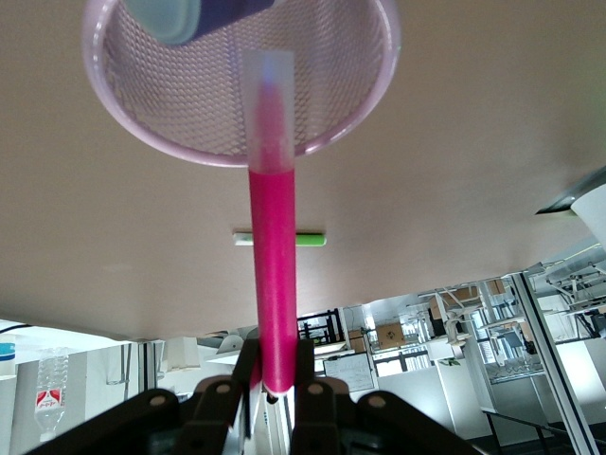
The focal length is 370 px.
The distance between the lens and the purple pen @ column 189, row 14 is 6.9 cm.
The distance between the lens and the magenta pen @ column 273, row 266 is 12.9 cm.
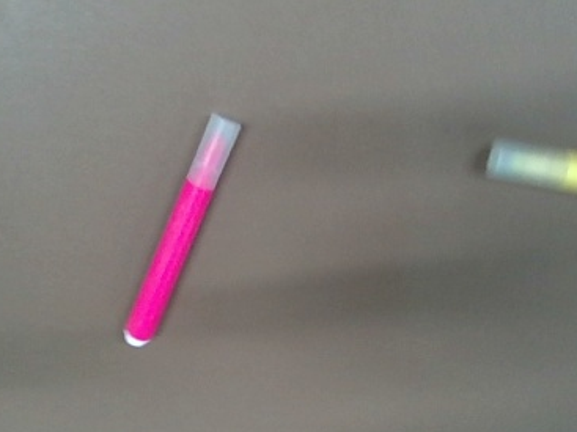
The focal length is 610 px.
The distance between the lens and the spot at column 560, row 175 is 32.0 cm.
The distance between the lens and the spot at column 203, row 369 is 34.0 cm.
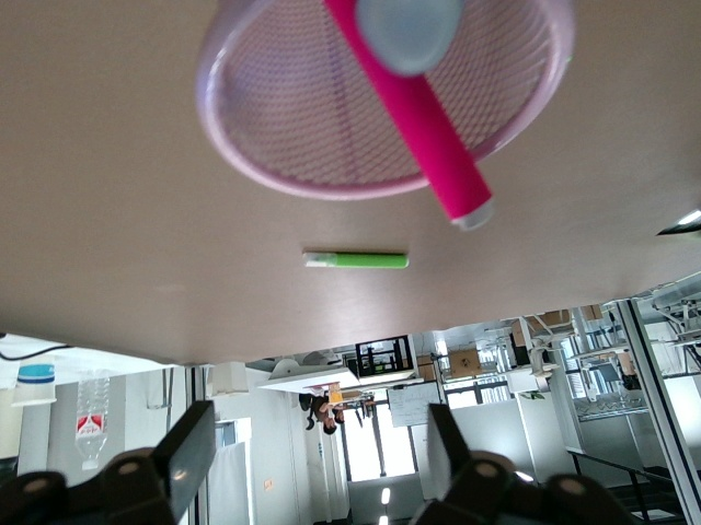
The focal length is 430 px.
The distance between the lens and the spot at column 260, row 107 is 12.6 cm.
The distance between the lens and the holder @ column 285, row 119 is 13.3 cm.
